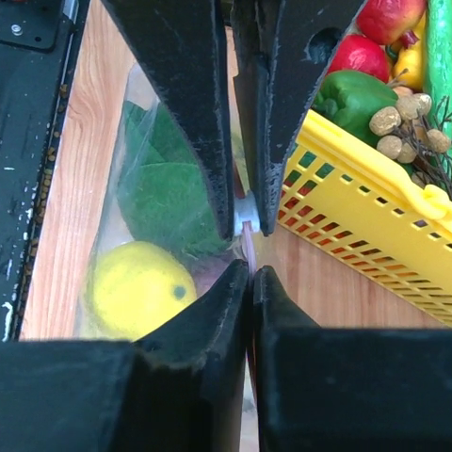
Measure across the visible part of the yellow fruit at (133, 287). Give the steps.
True span ~ 5.6 cm
Edge pixels: (95, 315), (175, 259)
Apparent span = sqrt((175 - 95)**2 + (315 - 259)**2) = 98 px
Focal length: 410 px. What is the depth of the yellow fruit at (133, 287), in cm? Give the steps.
Depth = focal length * true span / apparent span = 410 * 5.6 / 98 = 23.4 cm
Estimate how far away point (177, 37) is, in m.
0.076
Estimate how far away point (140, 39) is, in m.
0.075
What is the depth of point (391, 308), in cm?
49.0
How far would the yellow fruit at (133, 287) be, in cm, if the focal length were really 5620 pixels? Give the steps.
Depth = focal length * true span / apparent span = 5620 * 5.6 / 98 = 321.1 cm
